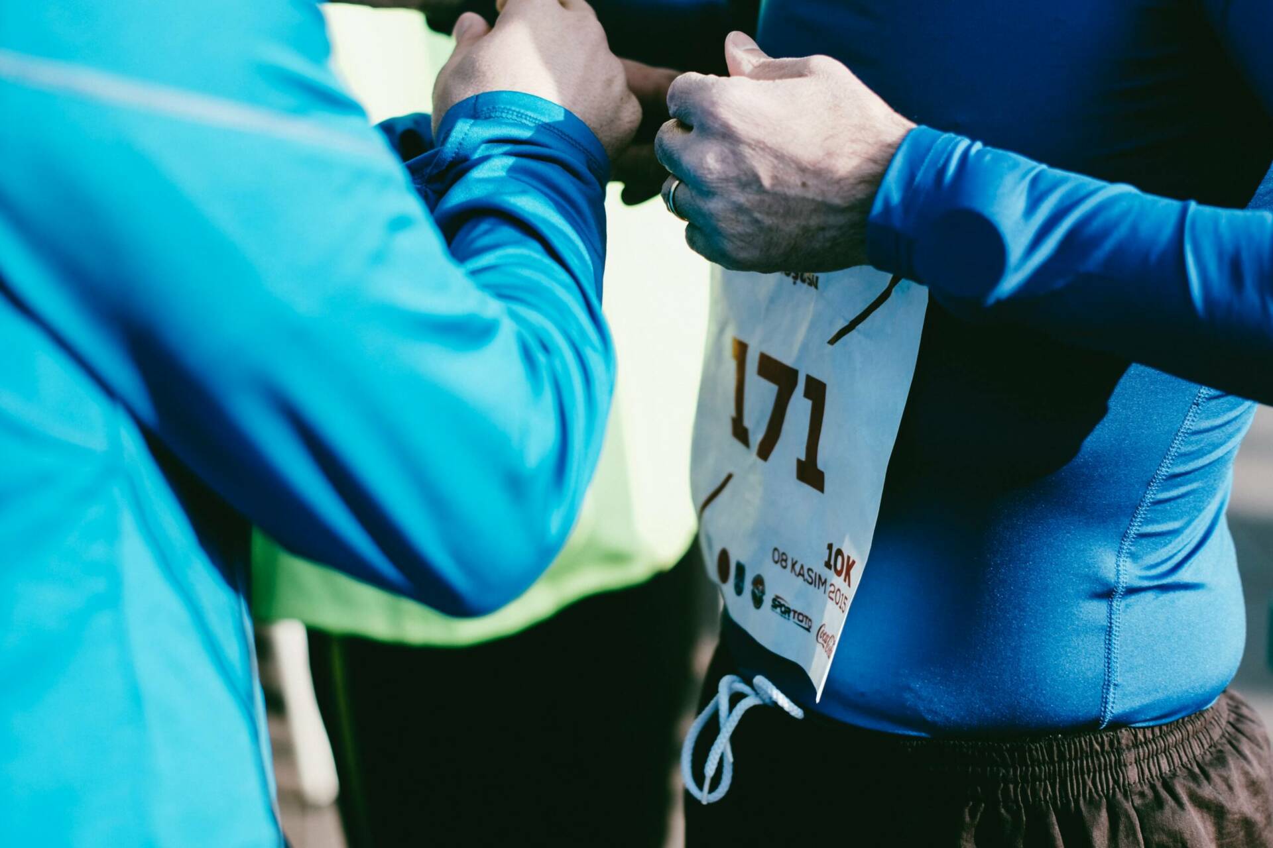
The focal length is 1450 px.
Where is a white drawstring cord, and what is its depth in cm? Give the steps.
Position in the image: (727, 730)
Edges: (687, 790), (764, 676)
Apparent span = √((764 − 687)² + (790 − 676)²) = 138 px
Actual span ≈ 7.7 cm
Distance from the camera = focal length × actual span / apparent span = 1450 × 7.7 / 138 = 80.9 cm
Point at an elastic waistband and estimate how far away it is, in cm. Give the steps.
Position in the image: (1021, 754)
Edges: (708, 682), (1262, 735)
Apparent span = √((1262 − 708)² + (735 − 682)²) = 557 px
Actual span ≈ 27.9 cm
Distance from the camera = focal length × actual span / apparent span = 1450 × 27.9 / 557 = 72.6 cm
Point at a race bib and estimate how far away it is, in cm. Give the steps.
Position in the image: (798, 445)
Edges: (776, 651), (821, 273)
Apparent span = √((821 − 776)² + (651 − 273)²) = 381 px
Actual span ≈ 20.2 cm
Distance from the camera = focal length × actual span / apparent span = 1450 × 20.2 / 381 = 76.9 cm
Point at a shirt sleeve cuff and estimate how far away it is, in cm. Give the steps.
Position in the image: (516, 130)
Edges: (441, 124), (600, 141)
Apparent span = √((600 − 441)² + (141 − 124)²) = 160 px
Actual span ≈ 7.4 cm
Distance from the camera = focal length × actual span / apparent span = 1450 × 7.4 / 160 = 67.1 cm
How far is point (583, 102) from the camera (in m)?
0.693
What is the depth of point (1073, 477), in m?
0.683
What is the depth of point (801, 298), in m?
0.763
